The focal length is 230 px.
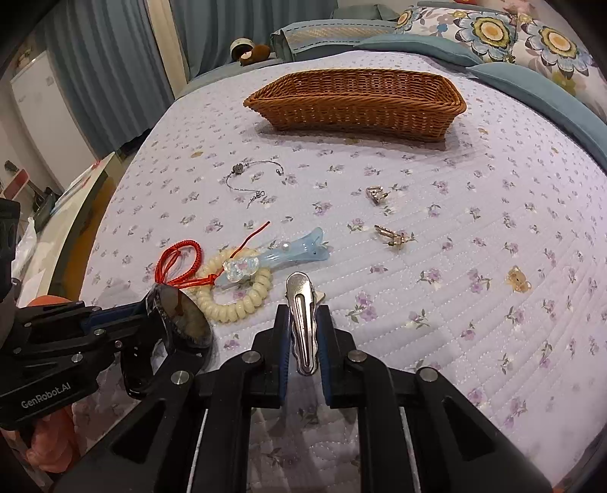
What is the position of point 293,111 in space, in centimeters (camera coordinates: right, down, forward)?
(-1.1, -17.9, 25.6)

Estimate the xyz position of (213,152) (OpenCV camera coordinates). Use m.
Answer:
(-0.124, -0.139, 0.286)

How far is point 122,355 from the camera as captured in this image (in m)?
0.103

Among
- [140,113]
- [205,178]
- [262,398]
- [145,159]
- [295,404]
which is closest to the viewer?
[262,398]

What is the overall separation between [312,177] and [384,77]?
272 mm

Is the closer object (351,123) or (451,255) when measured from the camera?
(451,255)

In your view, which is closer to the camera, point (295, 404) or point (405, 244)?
point (295, 404)

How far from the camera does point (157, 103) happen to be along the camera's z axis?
153.9 centimetres

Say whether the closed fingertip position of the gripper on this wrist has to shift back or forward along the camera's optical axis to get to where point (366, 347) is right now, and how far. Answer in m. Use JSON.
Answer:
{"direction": "back", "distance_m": 0.020}

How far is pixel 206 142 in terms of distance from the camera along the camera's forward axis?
318 millimetres

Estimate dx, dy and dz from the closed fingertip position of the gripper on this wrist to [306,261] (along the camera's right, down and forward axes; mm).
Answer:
(1, -31, 21)

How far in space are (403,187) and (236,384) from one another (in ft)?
0.638

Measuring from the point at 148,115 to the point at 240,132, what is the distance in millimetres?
2211

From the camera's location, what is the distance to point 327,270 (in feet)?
0.476

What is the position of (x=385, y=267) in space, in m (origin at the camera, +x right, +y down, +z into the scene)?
(0.052, 0.009, 0.140)

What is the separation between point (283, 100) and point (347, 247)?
0.203 meters

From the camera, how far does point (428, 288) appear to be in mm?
124

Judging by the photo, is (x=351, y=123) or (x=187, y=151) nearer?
(x=351, y=123)

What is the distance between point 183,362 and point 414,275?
0.462 feet

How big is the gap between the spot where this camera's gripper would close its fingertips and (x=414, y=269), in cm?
7.5

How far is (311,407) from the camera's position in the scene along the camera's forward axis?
0.306 feet

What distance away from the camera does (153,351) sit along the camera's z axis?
122 mm

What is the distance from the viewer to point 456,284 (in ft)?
0.398

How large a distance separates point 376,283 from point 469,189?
0.467 feet

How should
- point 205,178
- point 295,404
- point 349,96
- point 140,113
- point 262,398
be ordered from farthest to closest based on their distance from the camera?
point 140,113 → point 205,178 → point 349,96 → point 295,404 → point 262,398

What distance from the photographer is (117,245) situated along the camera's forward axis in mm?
201

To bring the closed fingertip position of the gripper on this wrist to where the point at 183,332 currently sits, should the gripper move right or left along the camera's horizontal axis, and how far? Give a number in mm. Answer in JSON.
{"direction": "left", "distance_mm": 63}
